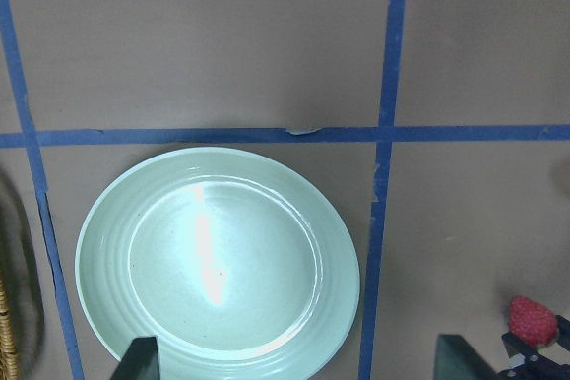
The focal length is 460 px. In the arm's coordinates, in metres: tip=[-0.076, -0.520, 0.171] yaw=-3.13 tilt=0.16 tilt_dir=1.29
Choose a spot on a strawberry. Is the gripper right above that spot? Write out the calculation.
Strawberry: at (532, 320)
Where the gripper would land: (295, 208)
Error right in the image ~ 0.156 m
Error up in the image ~ -0.070 m
Image right, in the arm's axes = (cos(yaw), sin(yaw)) = (cos(-3.13), sin(-3.13)) = (-1.000, -0.012)
Image up, in the arm's axes = (-sin(yaw), cos(yaw)) = (0.012, -1.000)
Move = error right * image right + error up * image up = 0.156 * (-1.000, -0.012) + (-0.070) * (0.012, -1.000) = (-0.157, 0.068) m
Target = tip + move = (-0.076, -0.520) + (-0.157, 0.068) = (-0.233, -0.452) m
Length of the move = sqrt((-0.157)**2 + 0.068**2) = 0.171 m
Lined up (within 0.02 m)? 0.171 >= 0.02, so no
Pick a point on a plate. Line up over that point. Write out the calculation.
Plate: at (212, 251)
Where the gripper would land: (295, 208)
Error right in the image ~ -0.059 m
Error up in the image ~ -0.034 m
Image right, in the arm's axes = (cos(yaw), sin(yaw)) = (cos(-3.13), sin(-3.13)) = (-1.000, -0.012)
Image up, in the arm's axes = (-sin(yaw), cos(yaw)) = (0.012, -1.000)
Move = error right * image right + error up * image up = -0.059 * (-1.000, -0.012) + (-0.034) * (0.012, -1.000) = (0.059, 0.035) m
Target = tip + move = (-0.076, -0.520) + (0.059, 0.035) = (-0.017, -0.485) m
Length of the move = sqrt(0.059**2 + 0.035**2) = 0.069 m
Lined up before the move (within 0.02 m)? 0.069 >= 0.02, so no
